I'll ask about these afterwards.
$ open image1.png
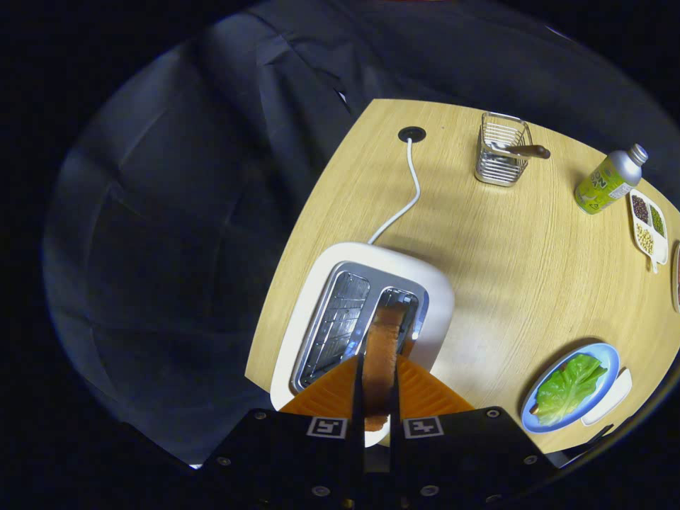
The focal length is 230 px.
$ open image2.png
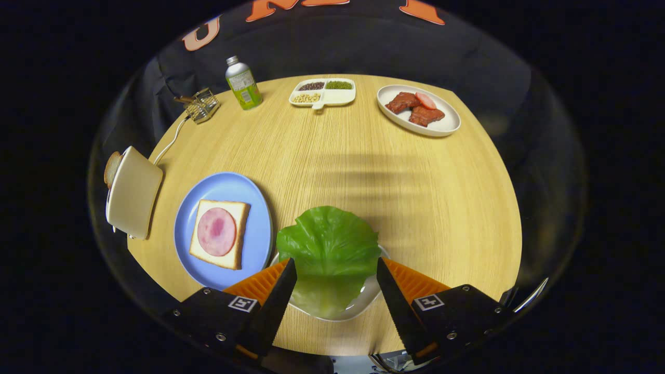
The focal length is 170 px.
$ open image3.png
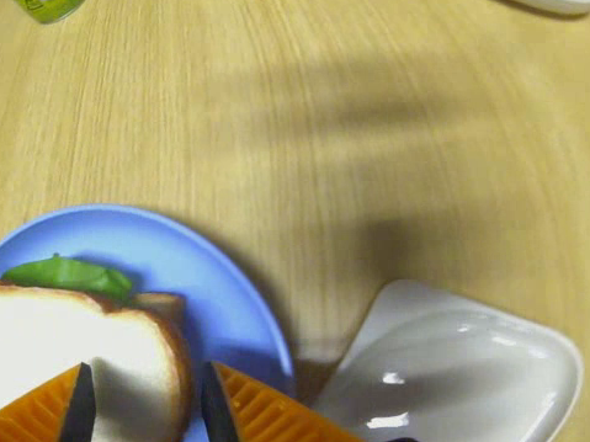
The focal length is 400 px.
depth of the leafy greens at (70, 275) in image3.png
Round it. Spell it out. Seventeen centimetres
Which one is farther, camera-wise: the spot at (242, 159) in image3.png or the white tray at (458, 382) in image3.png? The spot at (242, 159) in image3.png
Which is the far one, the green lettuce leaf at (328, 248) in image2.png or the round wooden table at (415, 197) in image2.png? The round wooden table
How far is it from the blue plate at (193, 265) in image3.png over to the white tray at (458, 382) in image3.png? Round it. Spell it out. Fifteen centimetres
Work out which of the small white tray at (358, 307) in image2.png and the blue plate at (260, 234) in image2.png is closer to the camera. The small white tray
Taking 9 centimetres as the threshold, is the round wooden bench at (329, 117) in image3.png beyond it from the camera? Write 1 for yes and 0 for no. 1
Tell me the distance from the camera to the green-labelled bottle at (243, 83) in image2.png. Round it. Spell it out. Twenty-eight centimetres
